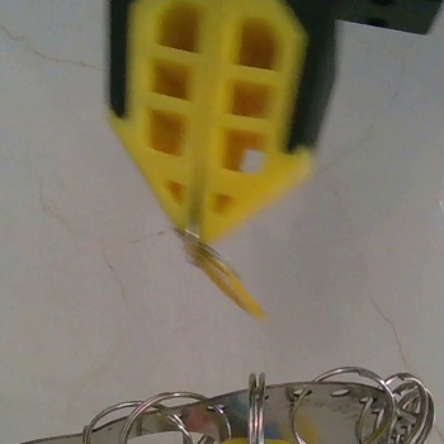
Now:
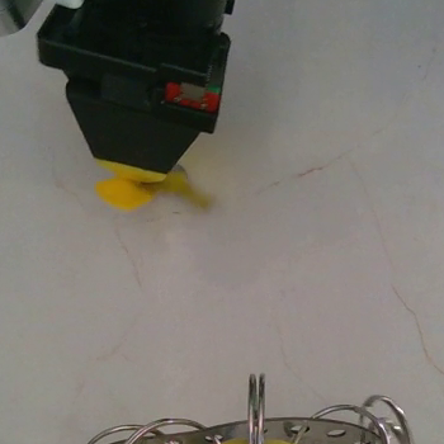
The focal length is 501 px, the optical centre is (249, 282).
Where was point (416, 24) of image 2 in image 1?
[385, 46]
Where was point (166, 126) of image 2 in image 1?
moved
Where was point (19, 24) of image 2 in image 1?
moved
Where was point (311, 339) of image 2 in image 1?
[292, 350]
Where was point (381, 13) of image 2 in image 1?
[351, 36]
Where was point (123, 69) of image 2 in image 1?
moved
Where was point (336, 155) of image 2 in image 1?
[312, 172]
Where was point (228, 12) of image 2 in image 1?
moved
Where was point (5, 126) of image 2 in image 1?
out of view
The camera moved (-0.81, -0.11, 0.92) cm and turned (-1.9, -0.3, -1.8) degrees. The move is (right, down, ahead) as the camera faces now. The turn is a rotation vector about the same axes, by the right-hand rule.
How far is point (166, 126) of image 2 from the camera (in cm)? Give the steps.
In image 1: it moved, so can't triangulate
Estimated depth ≈ 21.0 cm
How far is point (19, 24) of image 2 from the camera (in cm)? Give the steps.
In image 1: it moved, so can't triangulate
Estimated depth ≈ 19.7 cm
